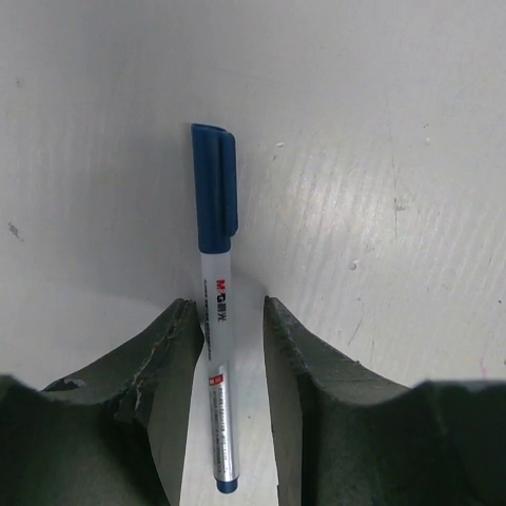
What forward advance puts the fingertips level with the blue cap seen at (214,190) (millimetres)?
Still 20 millimetres.
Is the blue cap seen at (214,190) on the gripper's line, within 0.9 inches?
No
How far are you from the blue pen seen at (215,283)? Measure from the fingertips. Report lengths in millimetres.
Looks like 12 millimetres.
